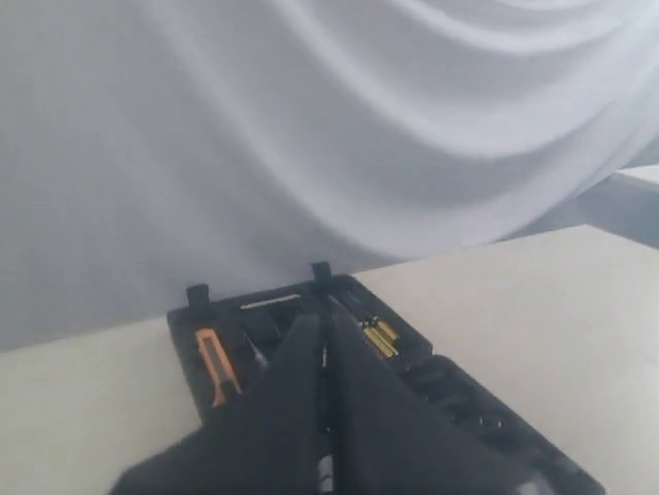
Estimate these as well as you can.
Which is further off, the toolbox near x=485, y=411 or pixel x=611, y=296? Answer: pixel x=611, y=296
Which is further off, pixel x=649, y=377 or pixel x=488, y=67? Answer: pixel x=488, y=67
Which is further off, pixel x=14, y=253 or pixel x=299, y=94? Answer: pixel x=299, y=94
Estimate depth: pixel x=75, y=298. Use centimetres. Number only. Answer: 94.2
